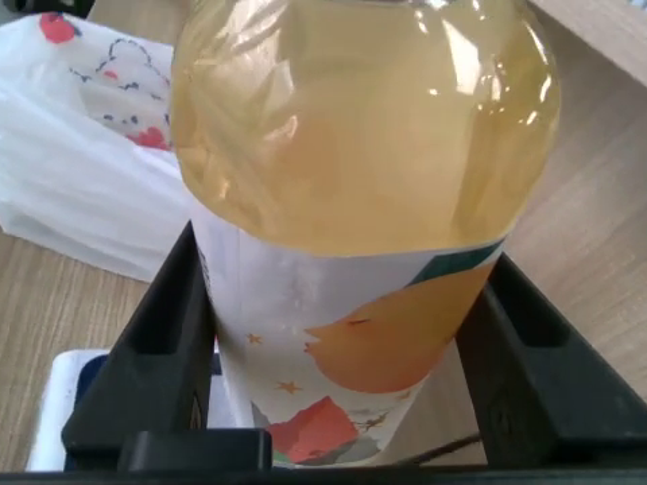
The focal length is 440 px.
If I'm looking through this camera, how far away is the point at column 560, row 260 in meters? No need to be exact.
0.43 meters.

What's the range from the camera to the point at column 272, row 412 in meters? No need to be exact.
0.11 meters or so.

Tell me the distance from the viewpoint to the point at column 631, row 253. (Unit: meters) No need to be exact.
It's 0.37 meters away.

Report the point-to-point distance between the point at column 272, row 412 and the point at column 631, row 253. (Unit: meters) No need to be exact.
Looks like 0.36 meters.

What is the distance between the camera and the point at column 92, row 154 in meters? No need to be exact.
The point at column 92, row 154 sits about 0.24 meters away.

